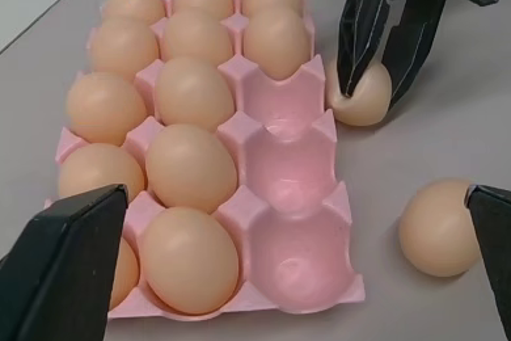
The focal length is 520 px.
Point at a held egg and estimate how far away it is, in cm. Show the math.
Position in the image: (364, 97)
Edges: (326, 93), (391, 93)
Span in the image = 391 − 326 = 65 px
Physical span ≈ 3.3 cm
Distance from the camera = focal length × physical span / span in the image = 520 × 3.3 / 65 = 26.4 cm
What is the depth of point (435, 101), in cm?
29.9
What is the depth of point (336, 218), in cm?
21.9
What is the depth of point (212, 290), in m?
0.200
